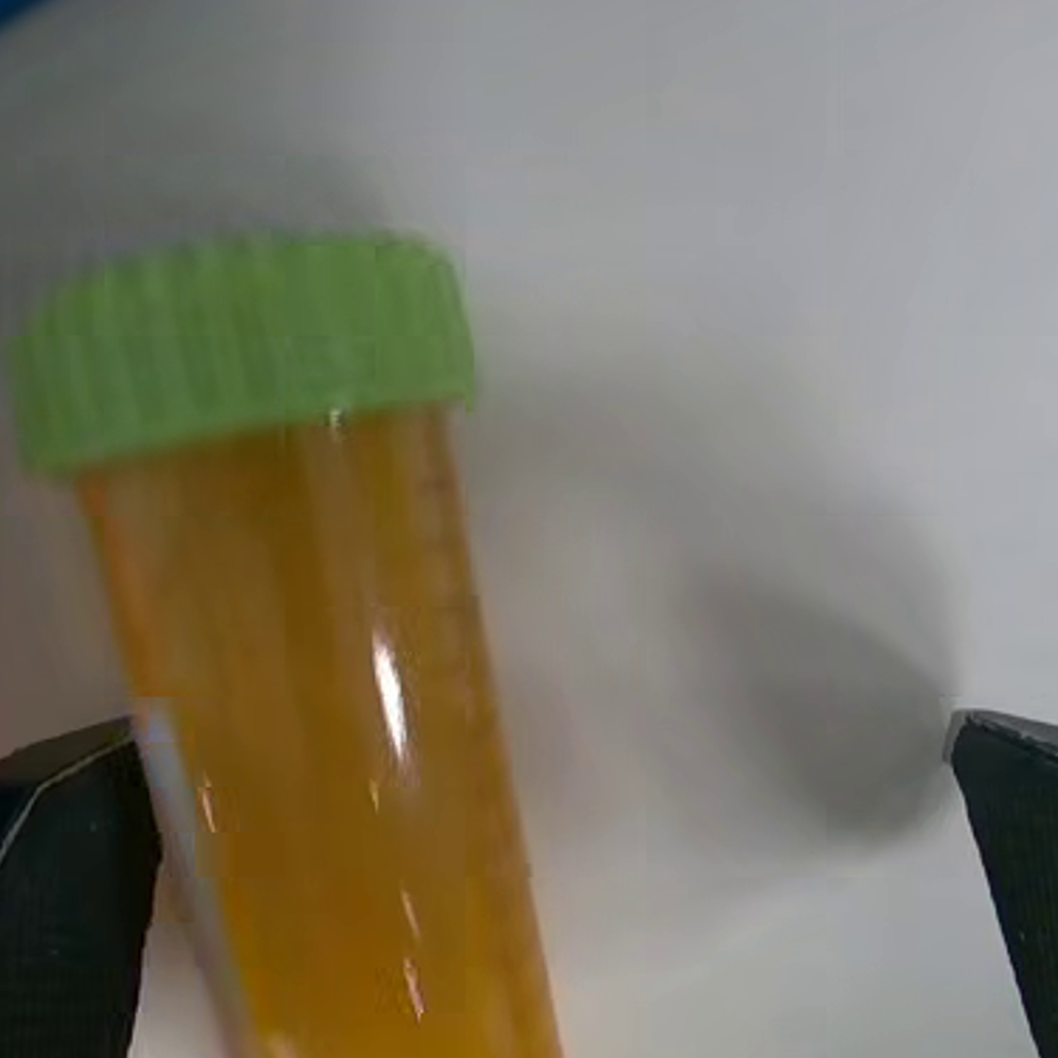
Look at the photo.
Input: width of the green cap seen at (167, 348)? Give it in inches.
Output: 0.5 in
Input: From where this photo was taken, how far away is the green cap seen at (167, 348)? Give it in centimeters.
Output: 7.7 cm
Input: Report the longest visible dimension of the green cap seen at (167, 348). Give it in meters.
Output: 0.034 m
